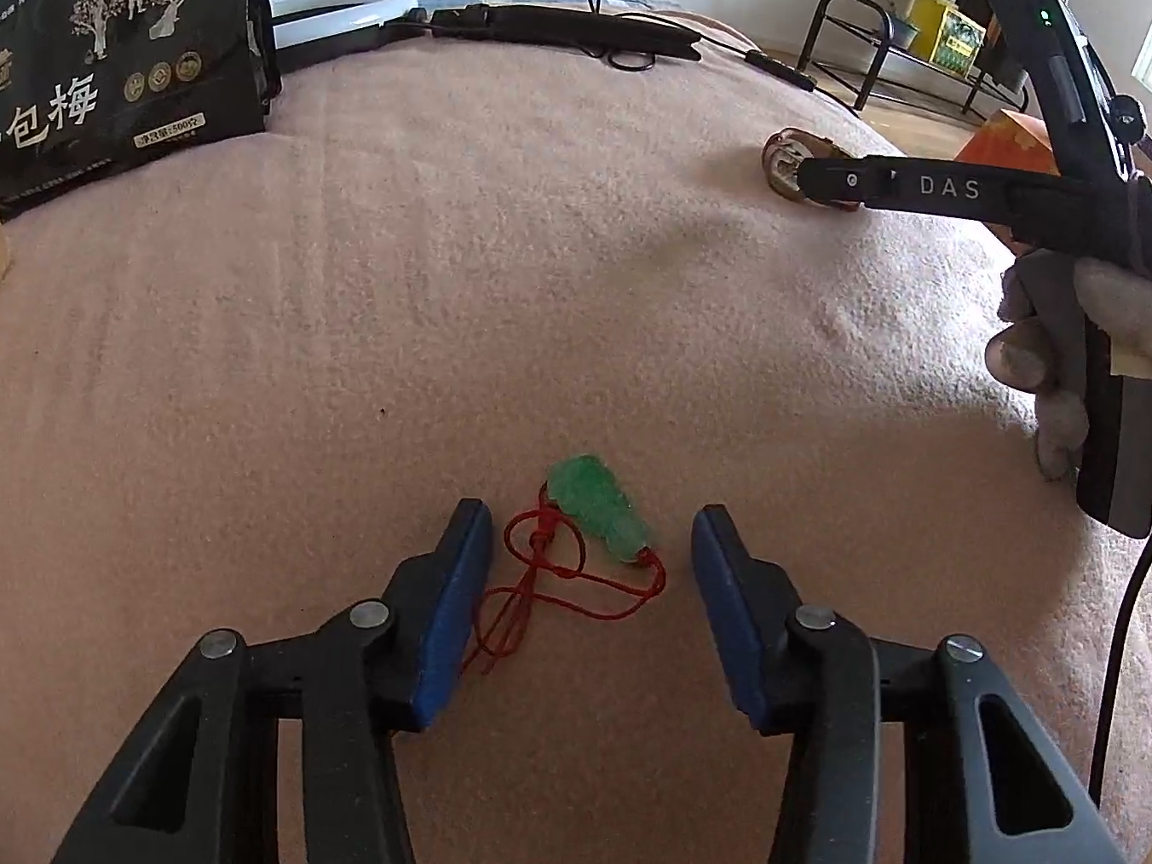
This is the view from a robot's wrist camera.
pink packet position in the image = not in view
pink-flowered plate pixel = not in view
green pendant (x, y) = x=598, y=508
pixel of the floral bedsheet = no floral bedsheet in this image
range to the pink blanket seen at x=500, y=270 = 17 cm
